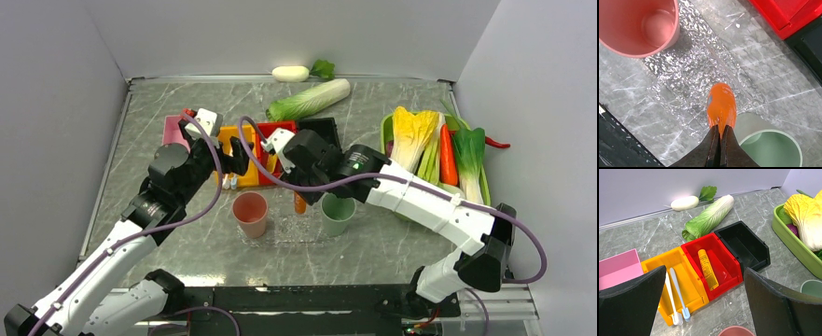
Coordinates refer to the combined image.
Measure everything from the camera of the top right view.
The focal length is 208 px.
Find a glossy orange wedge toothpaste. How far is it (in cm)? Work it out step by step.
Position in the image: (721, 106)
Edge pixels: (706, 110), (736, 110)
Span in pixels = 736 - 706 = 30 px
Physical span ≈ 2.6 cm
Distance from the camera = focal length × physical span / span in pixels = 208 × 2.6 / 30 = 18.0 cm
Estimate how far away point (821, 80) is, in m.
0.33
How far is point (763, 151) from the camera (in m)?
0.34
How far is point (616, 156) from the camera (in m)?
0.36
